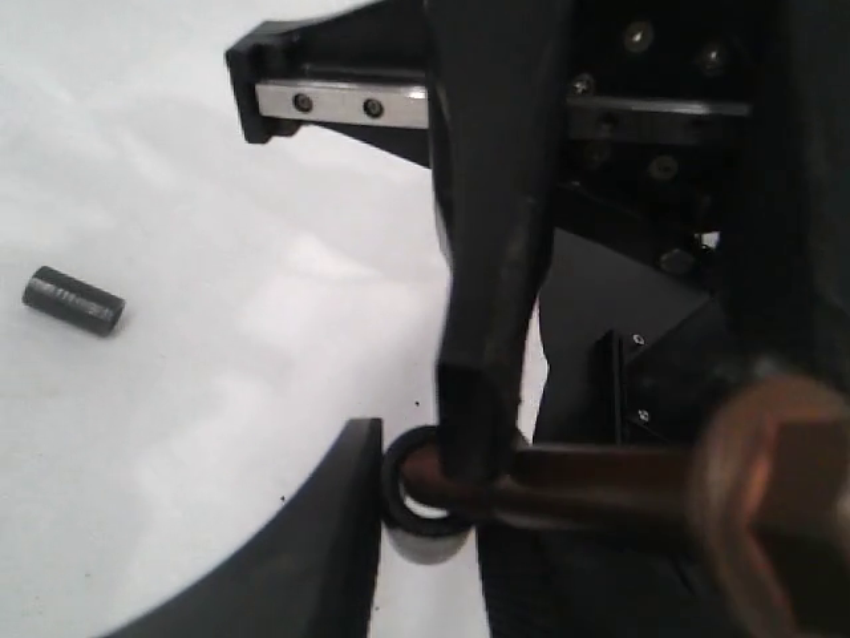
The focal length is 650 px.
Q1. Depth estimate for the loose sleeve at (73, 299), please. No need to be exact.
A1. approximately 25 centimetres

